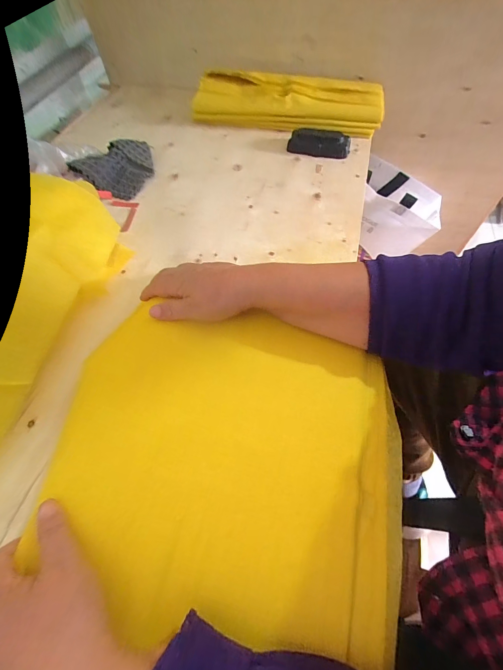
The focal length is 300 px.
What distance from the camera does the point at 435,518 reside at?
322mm

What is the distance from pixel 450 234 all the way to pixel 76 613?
109.2 centimetres

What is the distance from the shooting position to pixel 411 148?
706 millimetres

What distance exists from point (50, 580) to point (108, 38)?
3.194ft

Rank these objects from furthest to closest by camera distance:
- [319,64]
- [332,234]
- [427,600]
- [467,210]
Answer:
1. [467,210]
2. [319,64]
3. [332,234]
4. [427,600]

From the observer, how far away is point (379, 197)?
27.12 inches

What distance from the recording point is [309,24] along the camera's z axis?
0.595 metres

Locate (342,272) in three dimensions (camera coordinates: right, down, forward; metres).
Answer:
(0.086, -0.060, 0.281)

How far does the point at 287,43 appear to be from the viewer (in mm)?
634

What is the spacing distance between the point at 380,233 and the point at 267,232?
0.478 meters

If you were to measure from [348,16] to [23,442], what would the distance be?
892 mm

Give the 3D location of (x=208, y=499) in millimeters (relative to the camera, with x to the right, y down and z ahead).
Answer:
(-34, 129, 231)

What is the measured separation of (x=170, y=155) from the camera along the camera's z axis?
22.14 inches

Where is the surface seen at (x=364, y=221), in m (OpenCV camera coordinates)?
(0.294, -0.294, 0.768)

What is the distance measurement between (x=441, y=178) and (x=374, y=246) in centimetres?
20.9

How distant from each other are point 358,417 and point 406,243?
674 mm

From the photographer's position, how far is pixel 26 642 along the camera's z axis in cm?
16.5

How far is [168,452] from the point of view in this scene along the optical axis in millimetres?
247

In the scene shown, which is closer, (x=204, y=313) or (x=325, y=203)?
(x=204, y=313)

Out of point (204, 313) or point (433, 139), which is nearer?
point (204, 313)

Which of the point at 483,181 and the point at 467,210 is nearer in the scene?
the point at 483,181

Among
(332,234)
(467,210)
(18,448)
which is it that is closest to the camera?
(18,448)

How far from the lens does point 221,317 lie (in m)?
0.308
